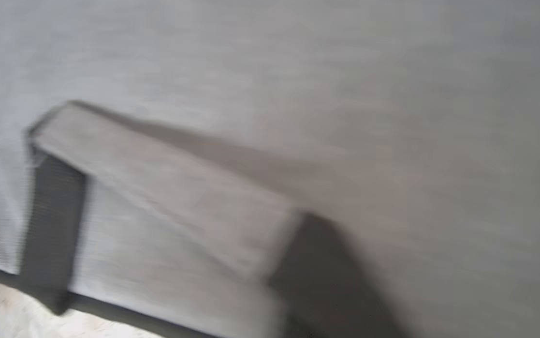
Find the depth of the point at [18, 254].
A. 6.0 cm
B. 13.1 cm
B.
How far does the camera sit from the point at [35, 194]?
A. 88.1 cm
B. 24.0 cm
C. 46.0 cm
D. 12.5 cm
D.
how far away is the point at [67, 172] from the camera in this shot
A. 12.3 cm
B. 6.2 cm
A.
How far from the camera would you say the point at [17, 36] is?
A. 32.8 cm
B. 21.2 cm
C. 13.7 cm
C.
